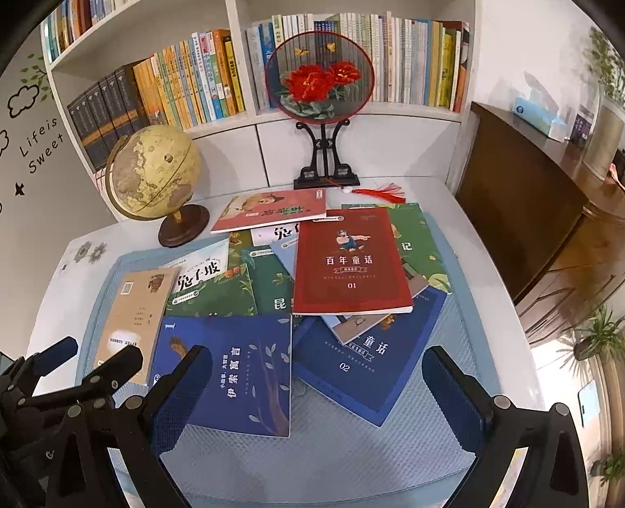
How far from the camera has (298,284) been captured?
1.189 ft

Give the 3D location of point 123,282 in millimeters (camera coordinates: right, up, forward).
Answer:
(-407, -52, 425)

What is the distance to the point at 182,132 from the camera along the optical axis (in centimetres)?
38.0

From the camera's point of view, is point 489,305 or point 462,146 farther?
point 462,146

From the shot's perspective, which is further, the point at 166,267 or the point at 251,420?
the point at 166,267

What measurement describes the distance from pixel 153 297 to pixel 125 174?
22.8cm

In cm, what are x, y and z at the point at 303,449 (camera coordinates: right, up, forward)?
(-1.1, -23.0, 23.1)

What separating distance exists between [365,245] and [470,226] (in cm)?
27.4

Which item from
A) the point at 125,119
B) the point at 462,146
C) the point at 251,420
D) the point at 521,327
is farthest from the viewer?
the point at 462,146

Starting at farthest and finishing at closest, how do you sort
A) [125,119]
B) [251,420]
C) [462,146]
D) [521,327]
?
[462,146]
[125,119]
[521,327]
[251,420]

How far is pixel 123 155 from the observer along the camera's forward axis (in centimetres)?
31.8

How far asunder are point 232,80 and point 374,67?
0.986 ft

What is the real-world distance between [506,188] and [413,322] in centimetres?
34.8

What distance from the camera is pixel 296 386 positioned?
0.935ft

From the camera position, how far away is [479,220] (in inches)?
19.65

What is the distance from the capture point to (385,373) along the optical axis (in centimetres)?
28.1

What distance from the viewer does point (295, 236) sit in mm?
435

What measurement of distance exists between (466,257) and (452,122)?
0.322 m

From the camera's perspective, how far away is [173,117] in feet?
1.476

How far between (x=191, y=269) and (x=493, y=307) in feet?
1.791

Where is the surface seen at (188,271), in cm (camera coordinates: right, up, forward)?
(-23.0, -3.0, 42.7)

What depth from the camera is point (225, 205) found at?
569 mm

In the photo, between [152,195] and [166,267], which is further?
[166,267]
